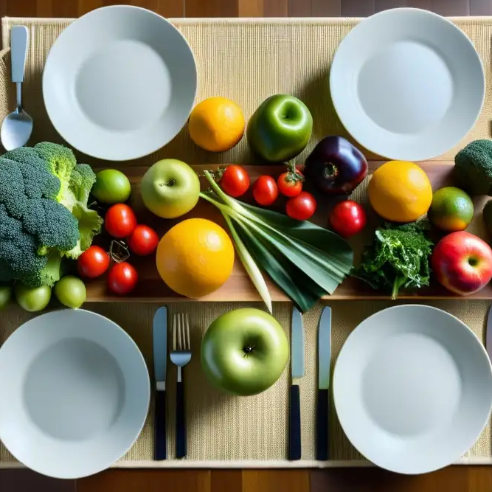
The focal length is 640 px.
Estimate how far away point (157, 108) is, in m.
1.037
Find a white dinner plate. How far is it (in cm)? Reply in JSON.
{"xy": [68, 394], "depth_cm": 100.2}
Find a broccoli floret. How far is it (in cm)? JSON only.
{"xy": [29, 213], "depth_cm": 88.4}
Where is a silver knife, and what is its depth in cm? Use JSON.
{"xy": [323, 386], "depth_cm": 101.5}
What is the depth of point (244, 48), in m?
1.063
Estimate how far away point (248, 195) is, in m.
1.024
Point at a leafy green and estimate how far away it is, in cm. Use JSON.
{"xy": [283, 250], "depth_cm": 99.1}
